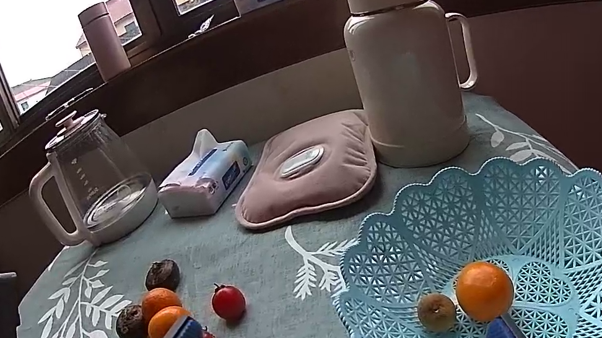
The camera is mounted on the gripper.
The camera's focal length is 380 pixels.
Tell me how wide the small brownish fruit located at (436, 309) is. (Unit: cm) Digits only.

2.5

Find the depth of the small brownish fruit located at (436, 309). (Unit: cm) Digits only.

23.6

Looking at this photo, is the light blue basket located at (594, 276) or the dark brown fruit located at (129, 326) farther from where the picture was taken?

dark brown fruit

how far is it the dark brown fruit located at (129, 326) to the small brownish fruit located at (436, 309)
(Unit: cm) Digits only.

28.5

